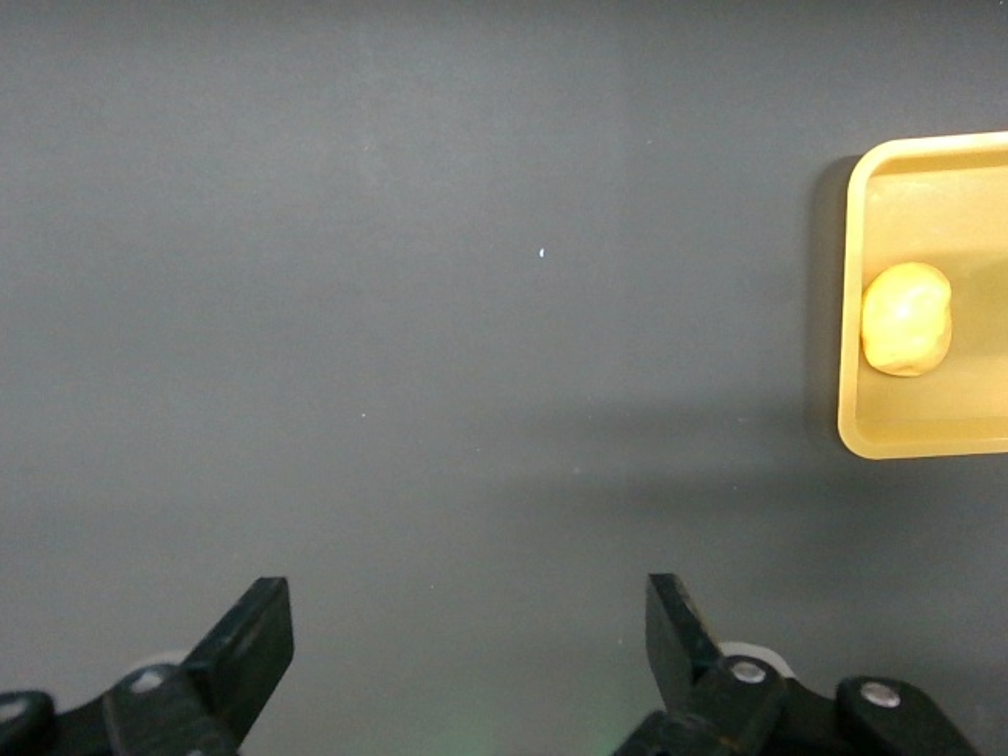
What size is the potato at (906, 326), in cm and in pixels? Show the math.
True size ≈ 9.2 cm
Opposite edges: (906, 263), (906, 377)
Size in pixels = 377 - 263 = 114 px
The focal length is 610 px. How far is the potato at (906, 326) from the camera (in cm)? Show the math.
Depth = focal length × true size / size in pixels = 610 × 9.2 / 114 = 49.2 cm
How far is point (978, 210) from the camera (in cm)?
50.8
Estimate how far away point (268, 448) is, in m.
0.57
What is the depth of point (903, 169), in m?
0.50
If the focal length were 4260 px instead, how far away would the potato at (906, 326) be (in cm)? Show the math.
Depth = focal length × true size / size in pixels = 4260 × 9.2 / 114 = 343.8 cm
